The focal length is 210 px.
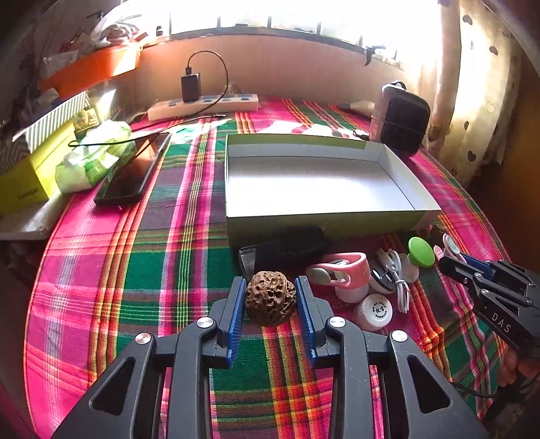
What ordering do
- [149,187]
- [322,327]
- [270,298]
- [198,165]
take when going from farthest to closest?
1. [198,165]
2. [149,187]
3. [270,298]
4. [322,327]

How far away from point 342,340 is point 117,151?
354mm

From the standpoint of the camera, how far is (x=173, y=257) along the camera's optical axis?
6.44 inches

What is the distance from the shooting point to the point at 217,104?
37.9cm

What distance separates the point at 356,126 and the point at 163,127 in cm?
42.7

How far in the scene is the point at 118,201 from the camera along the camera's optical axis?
0.192 meters

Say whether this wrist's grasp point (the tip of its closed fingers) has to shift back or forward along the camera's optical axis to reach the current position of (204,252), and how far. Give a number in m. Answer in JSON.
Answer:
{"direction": "forward", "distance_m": 0.039}

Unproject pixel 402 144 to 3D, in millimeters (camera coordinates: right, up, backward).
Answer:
(253, 163, -313)

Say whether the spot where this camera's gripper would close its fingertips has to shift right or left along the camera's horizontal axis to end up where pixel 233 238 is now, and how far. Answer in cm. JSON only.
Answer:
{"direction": "left", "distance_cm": 2.9}

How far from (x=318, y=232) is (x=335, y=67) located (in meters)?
0.587

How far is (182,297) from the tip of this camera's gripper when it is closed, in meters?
0.069

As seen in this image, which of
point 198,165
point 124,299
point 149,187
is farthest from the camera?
point 198,165

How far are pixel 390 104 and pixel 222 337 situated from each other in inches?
15.57

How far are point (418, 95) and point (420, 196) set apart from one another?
19.02 inches

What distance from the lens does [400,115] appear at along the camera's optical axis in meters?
0.276

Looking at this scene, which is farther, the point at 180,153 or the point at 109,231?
the point at 180,153

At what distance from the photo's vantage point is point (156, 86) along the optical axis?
1.399 feet

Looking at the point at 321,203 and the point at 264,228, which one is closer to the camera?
the point at 264,228

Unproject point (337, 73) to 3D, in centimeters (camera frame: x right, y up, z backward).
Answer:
(20.2, 46.7, -46.8)

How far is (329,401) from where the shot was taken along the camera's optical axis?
0.100 m

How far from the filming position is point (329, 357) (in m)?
0.064

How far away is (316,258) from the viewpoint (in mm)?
157

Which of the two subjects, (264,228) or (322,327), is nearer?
(322,327)

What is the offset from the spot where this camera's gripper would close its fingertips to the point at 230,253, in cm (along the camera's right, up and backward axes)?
(-3.3, 1.5, -4.0)

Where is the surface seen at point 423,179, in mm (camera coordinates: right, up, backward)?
(284, 94, -299)

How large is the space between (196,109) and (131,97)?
0.262 metres

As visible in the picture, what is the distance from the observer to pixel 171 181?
0.748ft
